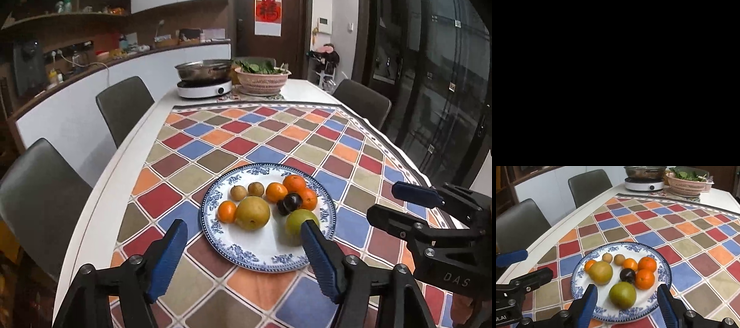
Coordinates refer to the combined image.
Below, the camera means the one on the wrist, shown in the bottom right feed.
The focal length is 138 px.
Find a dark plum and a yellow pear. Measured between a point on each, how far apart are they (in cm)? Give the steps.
Dark plum: pixel (627, 275), depth ≈ 25.0 cm
Yellow pear: pixel (601, 272), depth ≈ 26.4 cm
Offset across the image ≈ 5.2 cm
Depth offset = 26.4 - 25.0 = 1.4 cm
Straight-line distance = √(offset across the image² + depth offset²) = √(5.2² + 1.4²) = 5.4 cm
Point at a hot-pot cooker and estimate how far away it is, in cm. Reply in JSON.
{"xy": [644, 180], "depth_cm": 72.2}
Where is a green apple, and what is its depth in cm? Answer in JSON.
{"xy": [622, 295], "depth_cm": 22.0}
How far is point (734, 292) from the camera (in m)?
0.233
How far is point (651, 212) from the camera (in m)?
0.539
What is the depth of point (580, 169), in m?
1.151
